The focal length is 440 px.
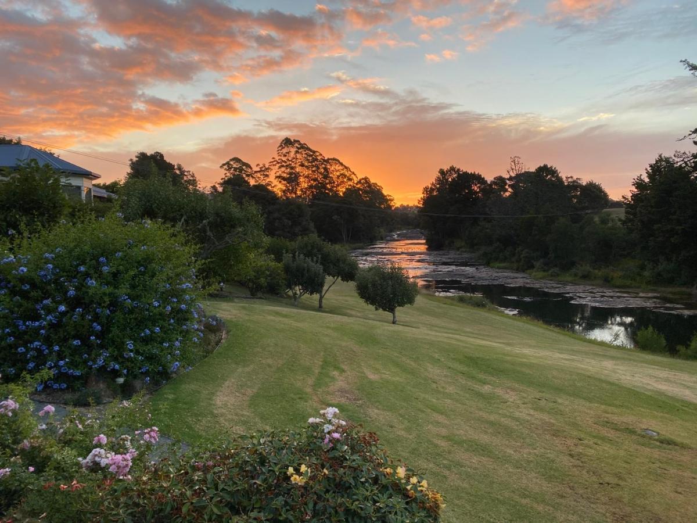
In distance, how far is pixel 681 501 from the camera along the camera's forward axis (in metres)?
6.69

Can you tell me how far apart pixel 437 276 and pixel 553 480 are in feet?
188

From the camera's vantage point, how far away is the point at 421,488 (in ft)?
11.5

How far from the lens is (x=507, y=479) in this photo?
22.0ft

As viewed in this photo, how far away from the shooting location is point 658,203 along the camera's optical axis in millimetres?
41719

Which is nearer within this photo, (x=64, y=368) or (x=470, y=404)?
(x=64, y=368)

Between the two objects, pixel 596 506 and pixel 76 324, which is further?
pixel 76 324

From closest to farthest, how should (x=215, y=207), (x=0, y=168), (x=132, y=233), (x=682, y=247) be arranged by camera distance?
(x=132, y=233)
(x=0, y=168)
(x=215, y=207)
(x=682, y=247)

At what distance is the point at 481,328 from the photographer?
95.5 ft

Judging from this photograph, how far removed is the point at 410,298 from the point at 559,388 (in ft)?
57.1

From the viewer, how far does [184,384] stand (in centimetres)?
844

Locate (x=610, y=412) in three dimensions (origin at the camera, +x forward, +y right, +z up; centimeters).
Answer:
(1067, 633, -366)

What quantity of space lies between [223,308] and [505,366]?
972 cm

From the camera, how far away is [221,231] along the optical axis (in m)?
24.0

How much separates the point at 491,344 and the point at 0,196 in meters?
18.6

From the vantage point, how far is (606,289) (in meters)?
55.1

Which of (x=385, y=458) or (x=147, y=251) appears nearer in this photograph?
(x=385, y=458)

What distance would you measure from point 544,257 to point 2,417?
264 feet

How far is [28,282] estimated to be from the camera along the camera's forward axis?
7918mm

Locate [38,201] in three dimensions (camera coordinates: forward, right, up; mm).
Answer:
(13125, -9233, 1788)

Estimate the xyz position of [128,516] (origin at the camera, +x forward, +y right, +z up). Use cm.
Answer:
(298, -148, -172)

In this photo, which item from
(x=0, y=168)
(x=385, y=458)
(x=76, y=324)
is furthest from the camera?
(x=0, y=168)

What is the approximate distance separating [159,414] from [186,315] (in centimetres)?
234
